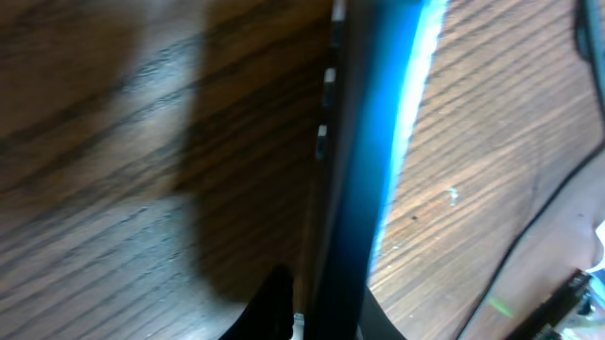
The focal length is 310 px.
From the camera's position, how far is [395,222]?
16.4 centimetres

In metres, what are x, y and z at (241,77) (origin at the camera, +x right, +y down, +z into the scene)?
(-0.018, -0.027, 0.090)

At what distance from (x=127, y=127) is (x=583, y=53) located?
0.838ft

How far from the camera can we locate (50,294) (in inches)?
3.48

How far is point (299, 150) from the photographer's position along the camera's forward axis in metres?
0.11

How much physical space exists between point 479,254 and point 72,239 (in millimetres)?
267

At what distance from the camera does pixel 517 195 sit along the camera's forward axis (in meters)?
0.23

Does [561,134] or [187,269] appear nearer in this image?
[187,269]

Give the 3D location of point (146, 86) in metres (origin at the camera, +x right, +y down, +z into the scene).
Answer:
(-0.040, -0.022, 0.079)

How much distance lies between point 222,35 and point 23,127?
0.170 ft

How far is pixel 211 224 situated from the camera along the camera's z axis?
0.11m

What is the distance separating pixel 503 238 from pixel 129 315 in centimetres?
27.5

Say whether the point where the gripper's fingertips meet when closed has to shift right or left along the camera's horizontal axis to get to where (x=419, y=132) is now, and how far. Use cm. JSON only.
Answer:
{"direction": "right", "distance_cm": 5.5}

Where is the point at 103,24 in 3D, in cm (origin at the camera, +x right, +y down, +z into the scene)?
(-4.6, -3.4, 6.9)

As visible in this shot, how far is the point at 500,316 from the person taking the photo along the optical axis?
1.189ft

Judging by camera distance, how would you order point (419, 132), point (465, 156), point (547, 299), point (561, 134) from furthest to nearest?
point (547, 299) > point (561, 134) > point (465, 156) > point (419, 132)

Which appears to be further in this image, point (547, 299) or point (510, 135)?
point (547, 299)

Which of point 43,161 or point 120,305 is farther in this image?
point 120,305

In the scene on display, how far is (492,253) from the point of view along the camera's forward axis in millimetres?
259

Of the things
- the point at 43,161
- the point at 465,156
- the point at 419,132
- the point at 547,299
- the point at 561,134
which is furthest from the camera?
the point at 547,299

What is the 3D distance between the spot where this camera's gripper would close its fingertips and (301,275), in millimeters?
48

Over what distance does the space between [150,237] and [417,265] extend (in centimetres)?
16.4

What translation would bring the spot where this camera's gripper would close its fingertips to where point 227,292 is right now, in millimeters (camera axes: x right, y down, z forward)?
(-30, 15, 28)

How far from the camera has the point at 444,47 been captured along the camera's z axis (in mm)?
128

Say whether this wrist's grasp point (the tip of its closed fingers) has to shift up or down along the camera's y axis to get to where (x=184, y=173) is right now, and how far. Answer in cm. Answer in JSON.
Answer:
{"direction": "up", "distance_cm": 3.3}

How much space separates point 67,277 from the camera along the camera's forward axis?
89 mm
